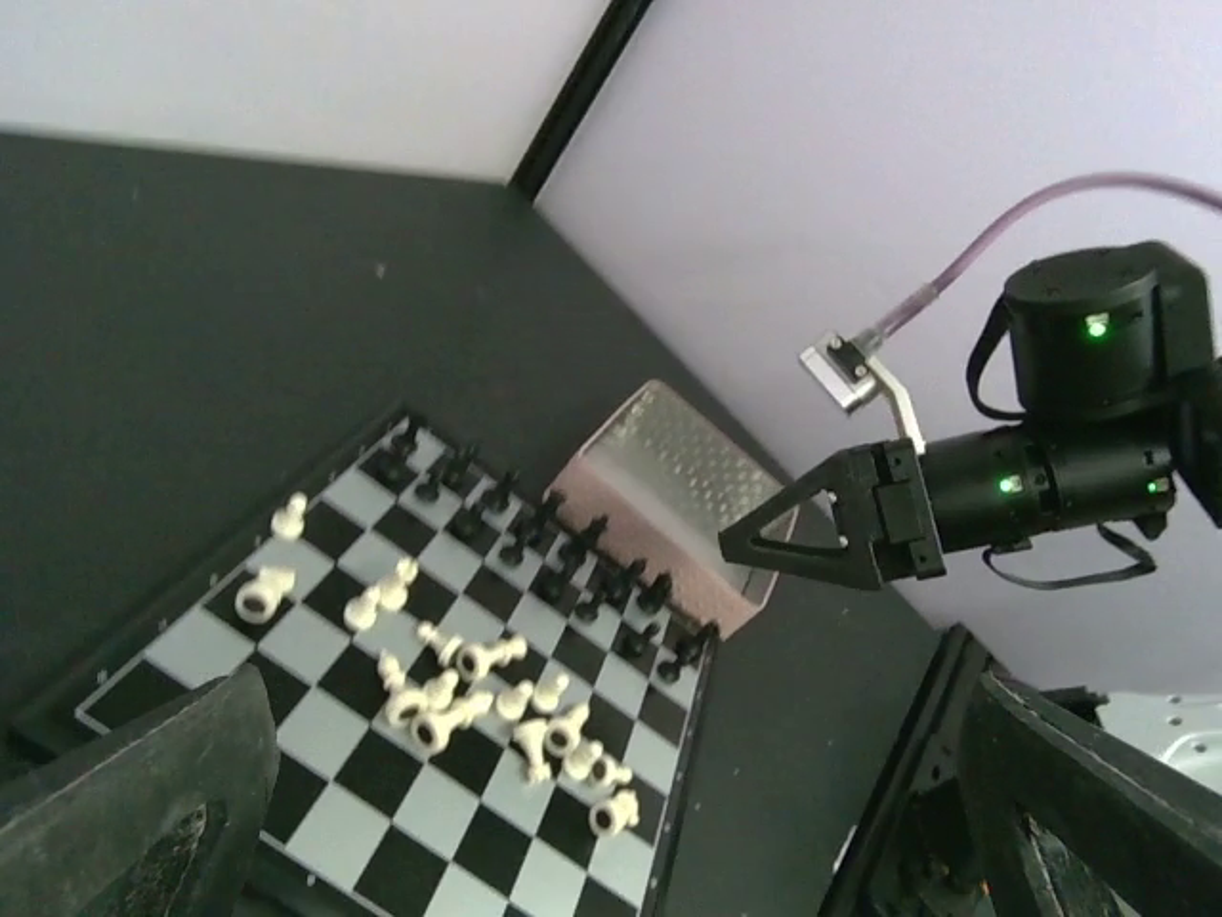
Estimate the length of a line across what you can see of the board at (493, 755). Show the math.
Actual size: about 27.8 cm
Edges: (199, 567), (669, 867)
Size in the image = sqrt((669 - 199)^2 + (867 - 567)^2) = 558 px
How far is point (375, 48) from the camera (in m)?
0.669
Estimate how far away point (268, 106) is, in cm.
64.3
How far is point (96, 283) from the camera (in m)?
0.448
